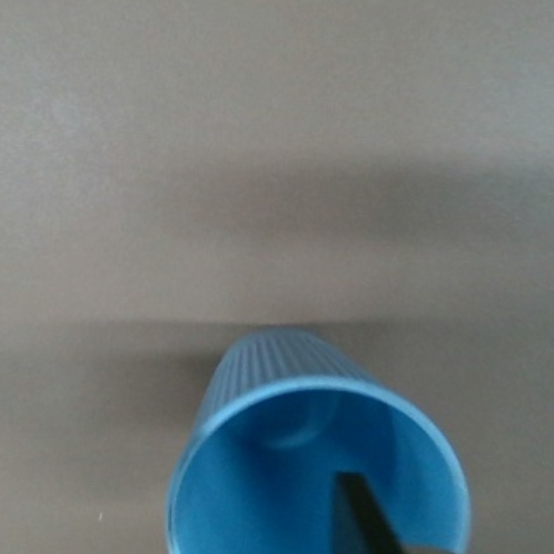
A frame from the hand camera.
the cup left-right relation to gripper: right
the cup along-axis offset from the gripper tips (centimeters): 11.2
